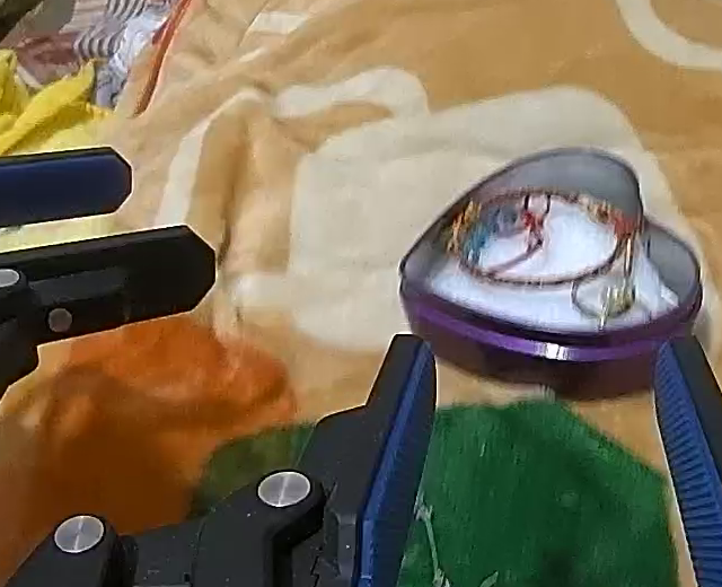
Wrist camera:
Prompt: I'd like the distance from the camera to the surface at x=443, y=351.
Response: 24.5 cm

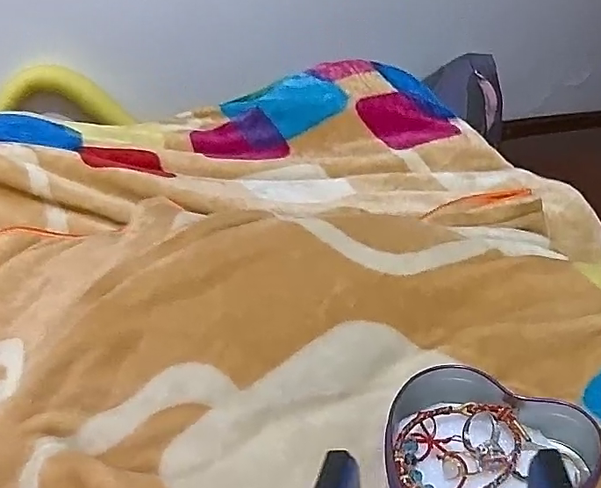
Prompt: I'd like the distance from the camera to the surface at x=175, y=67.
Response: 133.6 cm

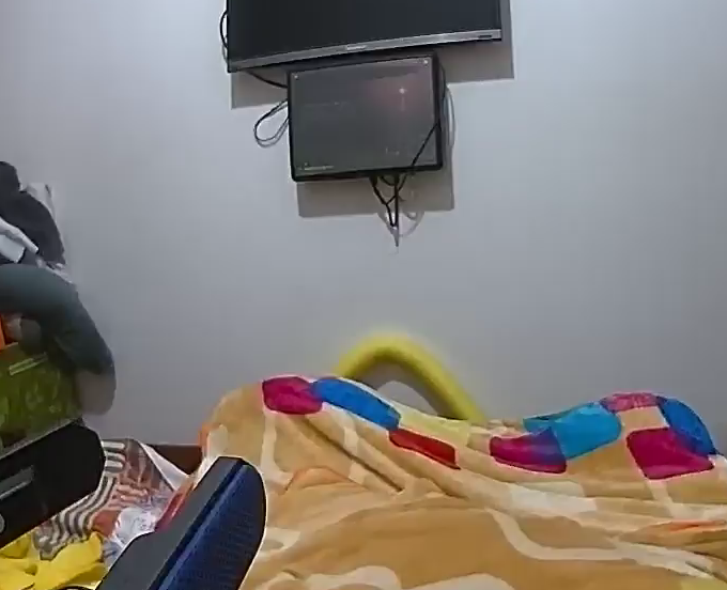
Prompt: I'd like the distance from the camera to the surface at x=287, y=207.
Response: 178.2 cm

